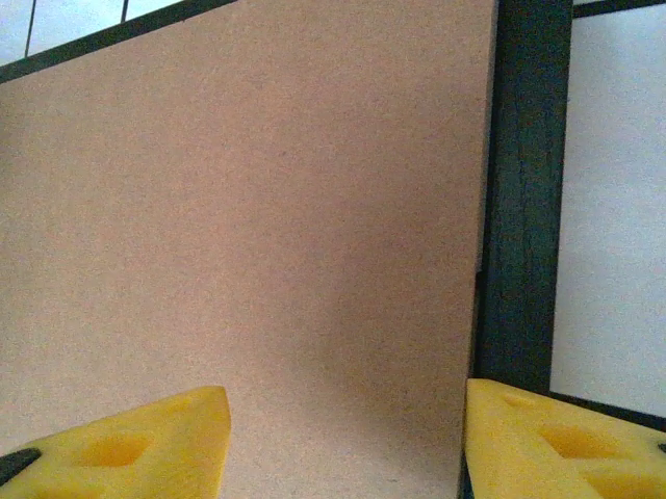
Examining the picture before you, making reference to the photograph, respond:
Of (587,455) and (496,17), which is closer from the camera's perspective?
(587,455)

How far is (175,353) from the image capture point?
16.5cm

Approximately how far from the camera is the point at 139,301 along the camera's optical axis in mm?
179

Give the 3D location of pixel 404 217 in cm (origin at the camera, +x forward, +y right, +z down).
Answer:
(12.4, 2.1, -1.1)

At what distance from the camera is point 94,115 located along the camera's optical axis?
0.211 m

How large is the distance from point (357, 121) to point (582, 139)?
0.065m

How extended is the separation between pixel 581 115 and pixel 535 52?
0.021 metres

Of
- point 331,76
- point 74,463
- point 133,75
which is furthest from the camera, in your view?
point 133,75

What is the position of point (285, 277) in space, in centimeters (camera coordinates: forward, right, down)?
(14.3, -1.6, 0.8)

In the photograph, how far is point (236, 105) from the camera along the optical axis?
163mm

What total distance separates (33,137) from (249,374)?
205 millimetres

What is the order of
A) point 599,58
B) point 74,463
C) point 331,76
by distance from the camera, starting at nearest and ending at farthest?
point 74,463 → point 599,58 → point 331,76

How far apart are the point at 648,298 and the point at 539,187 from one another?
0.035 metres

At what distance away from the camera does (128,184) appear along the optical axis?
192 mm

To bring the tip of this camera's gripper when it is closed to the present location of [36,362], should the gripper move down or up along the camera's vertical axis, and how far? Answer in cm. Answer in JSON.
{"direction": "down", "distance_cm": 2.3}

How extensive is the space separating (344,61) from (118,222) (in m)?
0.129

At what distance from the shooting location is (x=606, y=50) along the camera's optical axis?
0.102 m

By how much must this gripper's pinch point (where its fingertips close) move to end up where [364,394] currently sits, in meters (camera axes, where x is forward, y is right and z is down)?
(0.031, 0.008, 0.008)

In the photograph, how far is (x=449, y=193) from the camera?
11.6 centimetres

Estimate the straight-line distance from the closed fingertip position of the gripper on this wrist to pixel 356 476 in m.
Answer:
0.044

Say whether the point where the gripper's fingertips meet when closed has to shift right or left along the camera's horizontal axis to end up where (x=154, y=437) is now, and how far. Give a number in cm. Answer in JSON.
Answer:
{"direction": "left", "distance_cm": 3.2}

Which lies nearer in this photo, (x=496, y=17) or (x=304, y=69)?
(x=496, y=17)

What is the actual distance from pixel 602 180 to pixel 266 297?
0.106m

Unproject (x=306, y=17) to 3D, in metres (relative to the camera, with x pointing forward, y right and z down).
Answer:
(0.150, -0.010, -0.087)

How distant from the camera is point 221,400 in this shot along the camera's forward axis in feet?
0.293

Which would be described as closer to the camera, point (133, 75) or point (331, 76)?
point (331, 76)

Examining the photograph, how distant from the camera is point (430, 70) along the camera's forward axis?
0.403ft
